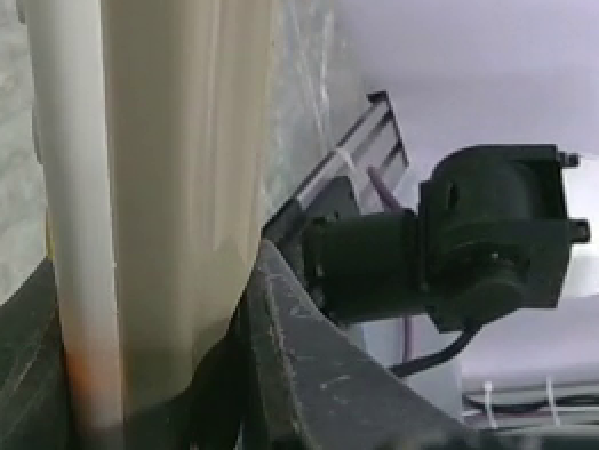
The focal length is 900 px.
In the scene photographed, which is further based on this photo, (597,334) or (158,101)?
(597,334)

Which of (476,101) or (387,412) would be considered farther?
(476,101)

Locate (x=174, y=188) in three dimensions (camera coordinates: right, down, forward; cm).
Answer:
(-1.1, -0.3, 7.7)

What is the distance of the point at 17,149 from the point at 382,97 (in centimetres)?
51.6

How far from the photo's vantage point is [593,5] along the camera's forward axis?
72.0 centimetres

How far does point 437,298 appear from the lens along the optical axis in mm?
483

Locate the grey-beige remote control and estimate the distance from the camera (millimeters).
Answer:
(152, 7), 64 millimeters

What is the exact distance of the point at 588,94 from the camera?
752 mm

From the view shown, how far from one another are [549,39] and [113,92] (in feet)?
2.36

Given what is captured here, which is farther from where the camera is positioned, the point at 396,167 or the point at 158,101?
the point at 396,167

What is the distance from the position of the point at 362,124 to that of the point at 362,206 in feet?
0.28

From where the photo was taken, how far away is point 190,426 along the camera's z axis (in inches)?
4.10

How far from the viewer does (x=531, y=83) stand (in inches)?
29.92

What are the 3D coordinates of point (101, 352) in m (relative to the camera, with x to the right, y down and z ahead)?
(-0.020, 0.013, 0.090)

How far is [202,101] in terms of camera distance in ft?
0.24

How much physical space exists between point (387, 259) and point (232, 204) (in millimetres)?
420

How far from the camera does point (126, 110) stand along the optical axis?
0.231 ft

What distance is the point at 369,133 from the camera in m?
0.73
